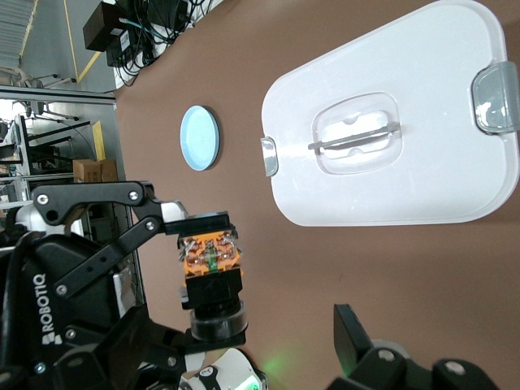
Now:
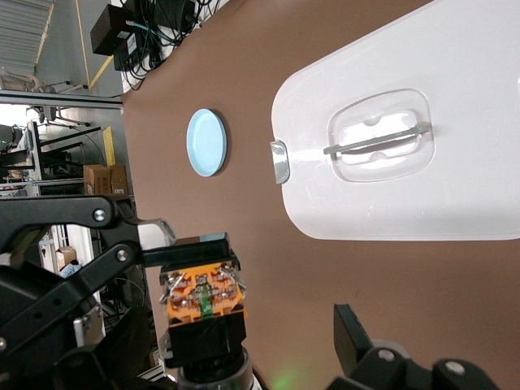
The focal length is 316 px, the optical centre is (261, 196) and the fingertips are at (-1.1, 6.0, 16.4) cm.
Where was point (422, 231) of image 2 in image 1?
[394, 217]
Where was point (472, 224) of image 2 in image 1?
[433, 209]
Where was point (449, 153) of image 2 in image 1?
[414, 149]
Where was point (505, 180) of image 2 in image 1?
[459, 172]
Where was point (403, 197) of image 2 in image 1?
[377, 188]
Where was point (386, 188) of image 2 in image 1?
[362, 179]
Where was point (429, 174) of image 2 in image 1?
[398, 167]
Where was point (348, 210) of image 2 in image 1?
[330, 199]
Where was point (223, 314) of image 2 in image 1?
[225, 269]
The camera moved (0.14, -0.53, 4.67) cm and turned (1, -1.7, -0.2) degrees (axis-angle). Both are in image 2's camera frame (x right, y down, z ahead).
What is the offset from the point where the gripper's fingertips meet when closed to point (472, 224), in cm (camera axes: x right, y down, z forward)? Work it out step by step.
In image 1: (433, 209)
Lens distortion: small
With the camera's turn undone = (433, 209) rotated by (-1, 1.7, 0.2) degrees = (445, 215)
Shift in x = 445 - 472 = -27 px
Pixels from centre = 445 - 261 = 184 px
Depth = (focal length * move right - pixels from centre * move ahead) / shift = (316 * 0.14 - 184 * 4.67) / (-27) = (44.24 - 859.28) / (-27) = -815.04 / (-27) = 30.2 cm
Right of the camera ≈ 20.4 cm
Down from the camera ≈ 2.7 cm
Offset = (right, down, depth) - fingertips = (20.4, 2.7, 30.2) - (-1.1, 6.0, 16.4) = (21.5, -3.3, 13.8) cm
Between the fingers? no
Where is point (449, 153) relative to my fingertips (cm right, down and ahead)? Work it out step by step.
In image 1: (414, 149)
Lens distortion: small
With the camera's turn undone = (414, 149) rotated by (-1, 1.7, 0.2) degrees = (426, 155)
Shift in x = 426 - 449 = -23 px
Pixels from centre = 426 - 261 = 165 px
Depth = (focal length * move right - pixels from centre * move ahead) / shift = (316 * 0.14 - 165 * 4.67) / (-23) = (44.24 - 770.55) / (-23) = -726.31 / (-23) = 31.6 cm
Right of the camera ≈ 19.0 cm
Down from the camera ≈ -4.4 cm
Offset = (right, down, depth) - fingertips = (19.0, -4.4, 31.6) - (-1.1, 6.0, 16.4) = (20.1, -10.4, 15.2) cm
Between the fingers? no
